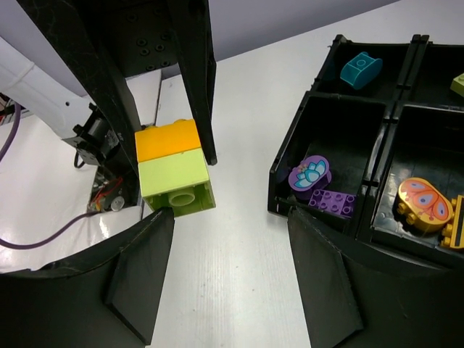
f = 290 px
To push the small teal plastic brick near (x=363, y=68) away from the lime green brick near (x=175, y=180), should I put my hand on the right or left side of the small teal plastic brick near (x=363, y=68), as seen from the camera?
Left.

If the small teal plastic brick near (x=363, y=68) were spun around to face directly toward the lime green brick near (x=175, y=180), which side of the picture would it be facing, right or left?
Left.

Using the usual image convention with the origin at the top-left corner, which has a greater row index: the small teal plastic brick near (x=363, y=68) or the lime green brick near (x=175, y=180)?
The lime green brick.

Ranking the objects by how close they appear to the image's bottom edge, closest first, does the lime green brick near (x=175, y=180) rank above the small teal plastic brick near (x=363, y=68)?
Yes.

